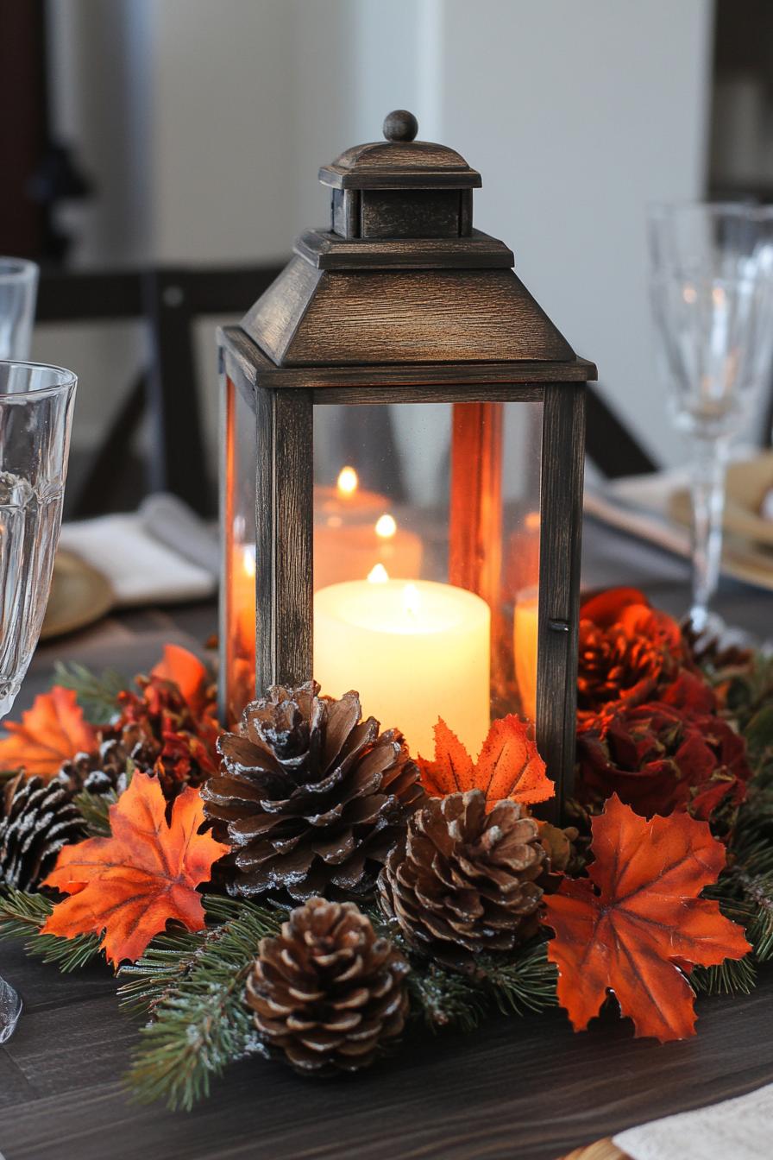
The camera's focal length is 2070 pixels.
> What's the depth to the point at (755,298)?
134.4 centimetres.
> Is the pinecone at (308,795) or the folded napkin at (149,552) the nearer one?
The pinecone.
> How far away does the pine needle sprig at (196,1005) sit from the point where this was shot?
77.5 centimetres.
